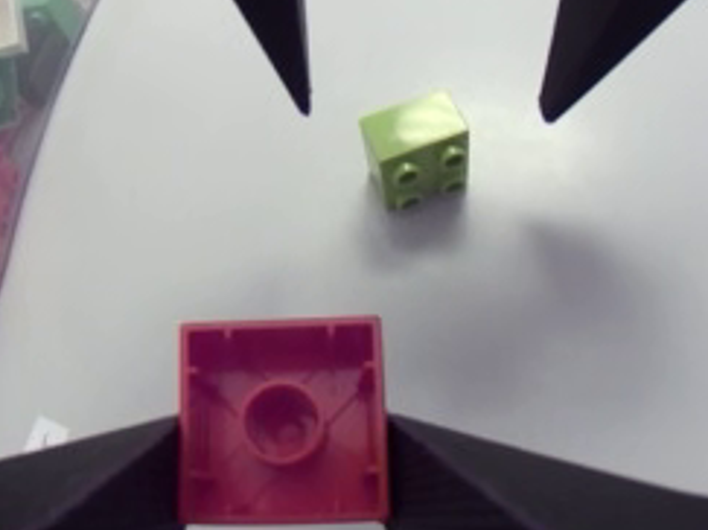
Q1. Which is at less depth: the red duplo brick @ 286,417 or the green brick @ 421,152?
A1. Looks like the red duplo brick.

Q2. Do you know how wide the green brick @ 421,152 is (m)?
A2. roughly 0.034 m

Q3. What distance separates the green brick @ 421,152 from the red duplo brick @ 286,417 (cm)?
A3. The distance is about 12.5 cm.

